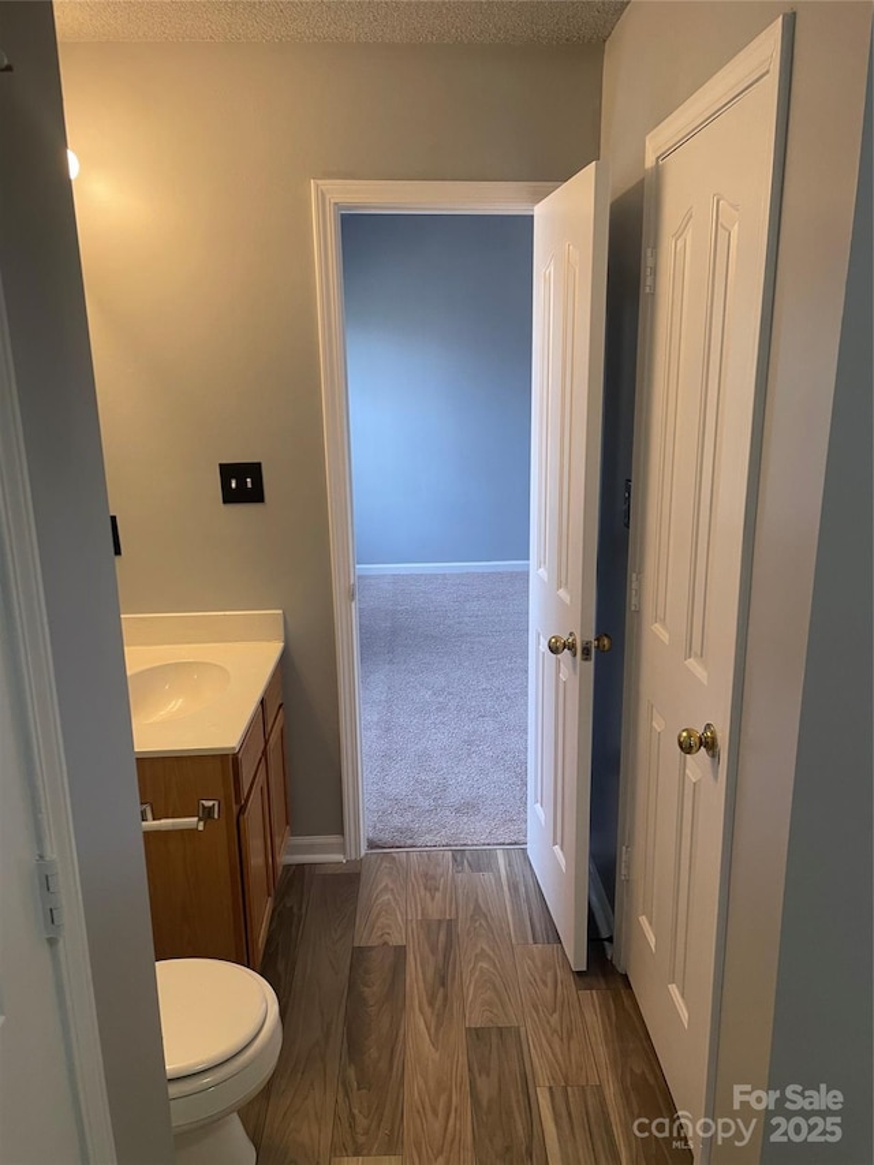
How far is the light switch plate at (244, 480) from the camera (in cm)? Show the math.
Endpoints: (220, 484), (264, 484)
Physical size ~ 13.8 cm
Size in the image = 264 - 220 = 44 px
Focal length ~ 790 px
Distance from the camera = focal length * physical size / size in the image = 790 * 13.8 / 44 = 247.8 cm
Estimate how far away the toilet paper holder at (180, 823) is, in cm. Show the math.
Endpoints: (141, 820), (220, 814)
Physical size ~ 18.9 cm
Size in the image = sqrt((220 - 141)**2 + (820 - 814)**2) = 79 px
Distance from the camera = focal length * physical size / size in the image = 790 * 18.9 / 79 = 189.0 cm
